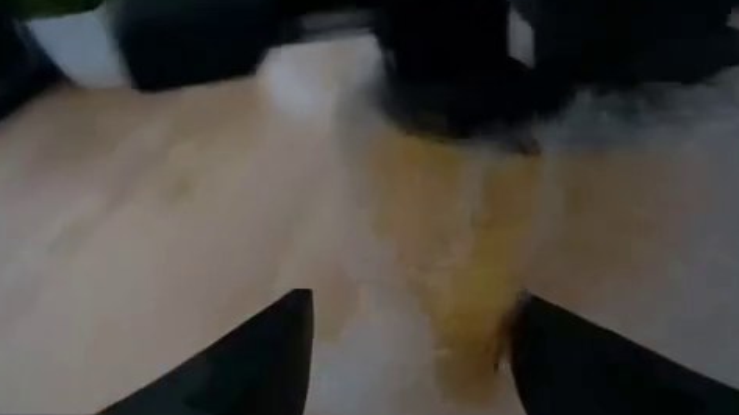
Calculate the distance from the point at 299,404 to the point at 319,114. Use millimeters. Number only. 282
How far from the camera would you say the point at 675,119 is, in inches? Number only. 11.3
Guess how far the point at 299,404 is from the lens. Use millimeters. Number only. 93
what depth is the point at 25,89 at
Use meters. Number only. 0.466
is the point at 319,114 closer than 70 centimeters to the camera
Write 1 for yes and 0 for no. 1
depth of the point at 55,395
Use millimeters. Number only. 217
